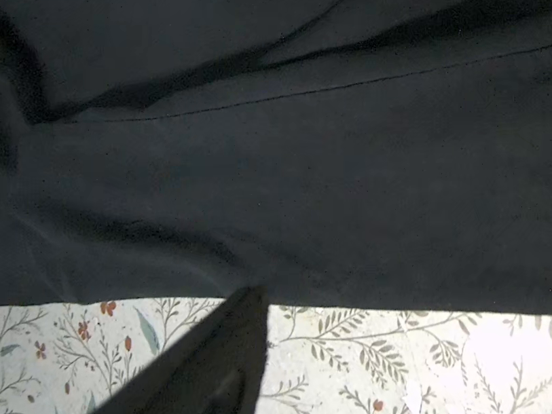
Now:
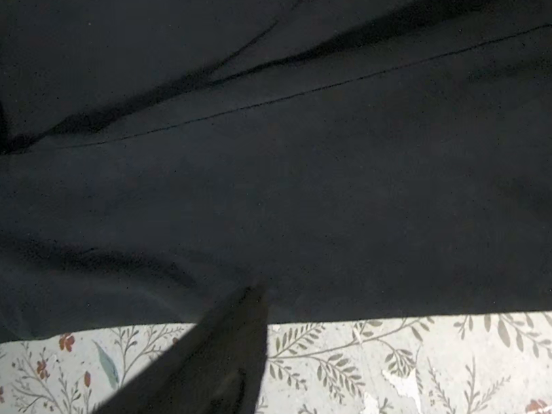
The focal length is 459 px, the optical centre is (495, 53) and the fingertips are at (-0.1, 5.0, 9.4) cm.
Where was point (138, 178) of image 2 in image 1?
[185, 155]
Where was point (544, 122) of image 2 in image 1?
out of view
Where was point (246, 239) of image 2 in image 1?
[292, 223]
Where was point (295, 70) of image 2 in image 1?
[352, 59]
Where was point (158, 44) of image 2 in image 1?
[207, 21]
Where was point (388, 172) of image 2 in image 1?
[444, 168]
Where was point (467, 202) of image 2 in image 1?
[527, 204]
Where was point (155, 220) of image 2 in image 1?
[201, 198]
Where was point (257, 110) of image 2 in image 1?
[311, 97]
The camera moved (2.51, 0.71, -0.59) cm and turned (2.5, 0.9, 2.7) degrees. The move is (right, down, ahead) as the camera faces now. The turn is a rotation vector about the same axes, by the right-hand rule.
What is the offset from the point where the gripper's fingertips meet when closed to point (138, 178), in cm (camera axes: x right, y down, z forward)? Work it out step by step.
Same point in image 1: (185, 155)
Lens distortion: small
With the camera's turn undone = (185, 155) rotated by (-2.5, -0.9, -2.7) degrees = (176, 193)
Parallax in x = 176 - 138 = 38 px
Pixels from centre = 176 - 495 = -319 px
Depth = (focal length × move right - pixels from centre × move ahead) / parallax = (459 × 2.51 - (-319) × (-0.59)) / 38 = (1152.09 - 188.21) / 38 = 963.88 / 38 = 25.4 cm
Right of the camera ≈ -19.8 cm
Down from the camera ≈ 6.5 cm
From the fingertips = (right, down, depth) - fingertips = (-19.8, 6.5, 25.4) - (-0.1, 5.0, 9.4) = (-19.7, 1.5, 16.0) cm
Would closing now pinch that exact spot? no
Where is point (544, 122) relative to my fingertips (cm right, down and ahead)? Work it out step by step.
Same point in image 1: out of view, so can't triangulate
Depth ≈ 18.1 cm
Right of the camera = (x - centre x) × depth / focal length = (544 - 495) × 18.1 / 459 = 1.9 cm
Down from the camera = (y - centre y) × depth / focal length = (122 - 53) × 18.1 / 459 = 2.7 cm
From the fingertips = (right, down, depth) - fingertips = (1.9, 2.7, 18.1) - (-0.1, 5.0, 9.4) = (2.0, -2.3, 8.7) cm
Would closing now pinch that exact spot? no
